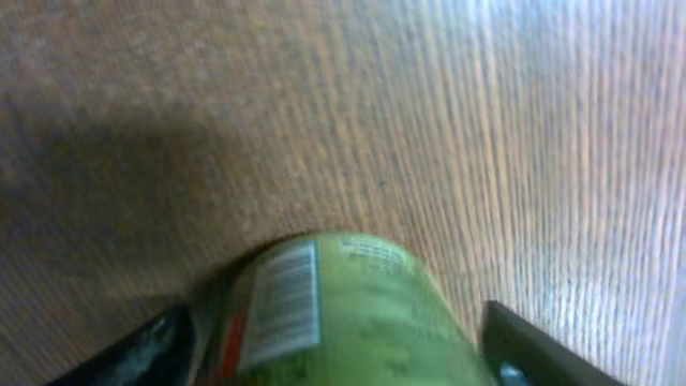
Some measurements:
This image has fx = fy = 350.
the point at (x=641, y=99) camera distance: 9cm
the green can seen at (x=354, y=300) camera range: 7cm
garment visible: 0
